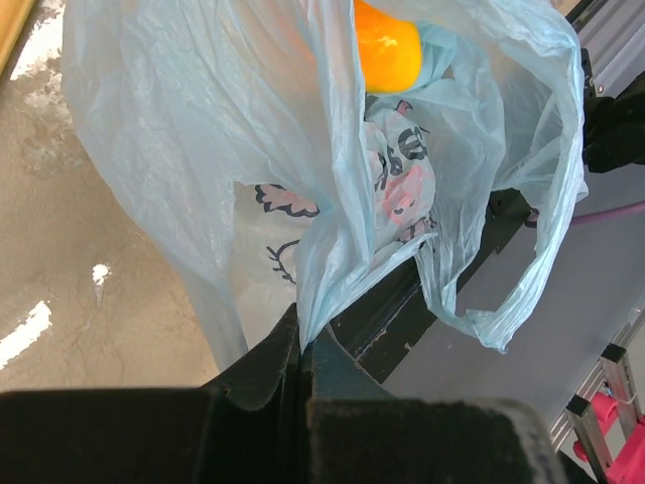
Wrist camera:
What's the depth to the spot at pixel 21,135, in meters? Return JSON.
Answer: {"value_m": 0.20}
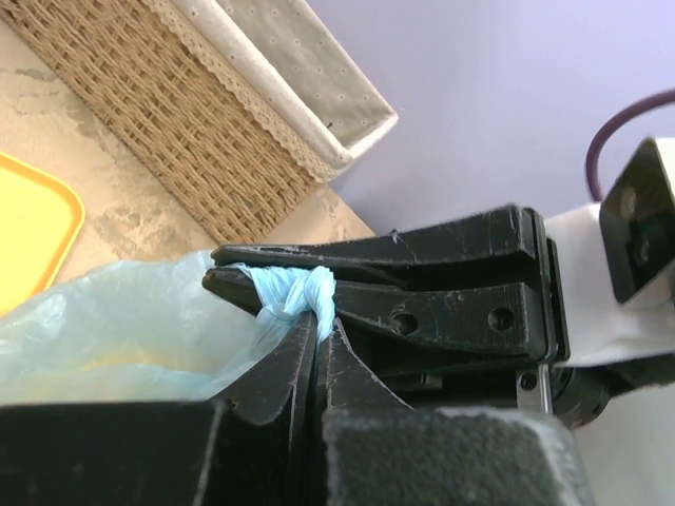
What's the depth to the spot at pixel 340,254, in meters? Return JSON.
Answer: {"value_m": 0.16}
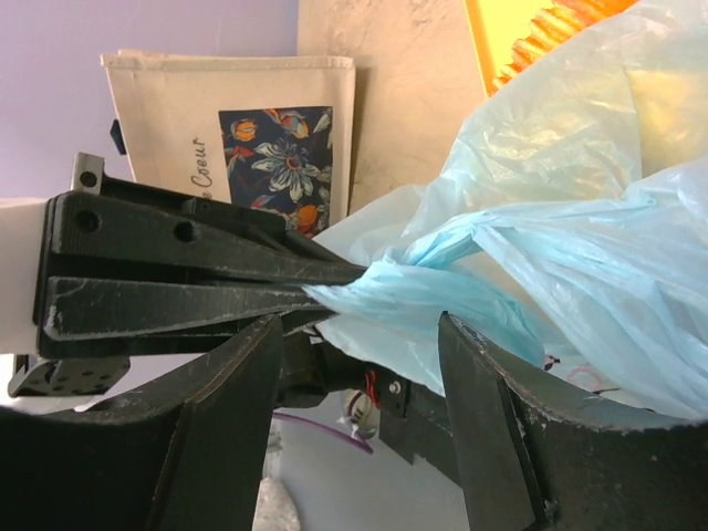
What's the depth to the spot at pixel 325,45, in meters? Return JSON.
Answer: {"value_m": 0.62}
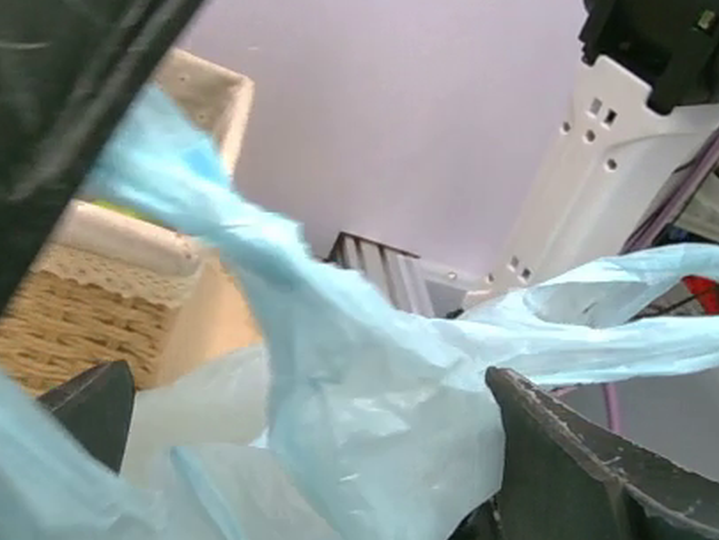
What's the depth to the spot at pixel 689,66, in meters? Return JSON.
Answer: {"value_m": 0.29}
